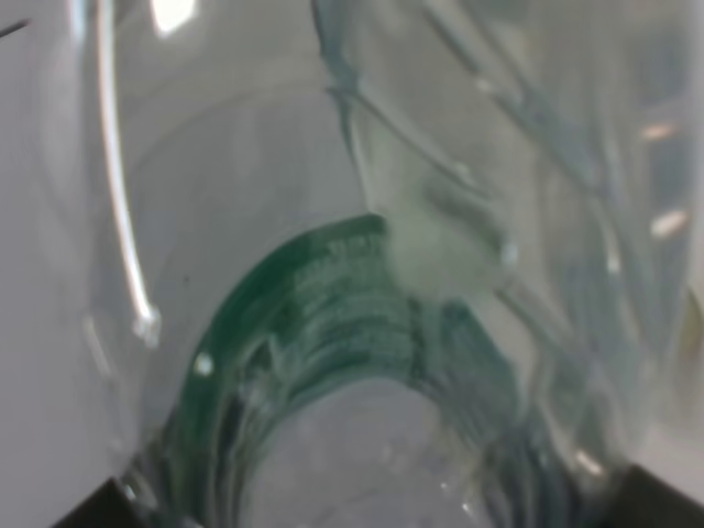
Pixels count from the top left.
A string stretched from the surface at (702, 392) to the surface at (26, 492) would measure thirty-seven centimetres.
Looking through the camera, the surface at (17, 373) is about thirty-seven centimetres away.
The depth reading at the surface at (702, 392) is thirty-seven centimetres.
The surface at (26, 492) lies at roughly thirty-six centimetres from the camera.
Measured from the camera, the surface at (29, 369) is thirty-seven centimetres away.
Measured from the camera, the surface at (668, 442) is forty-two centimetres away.
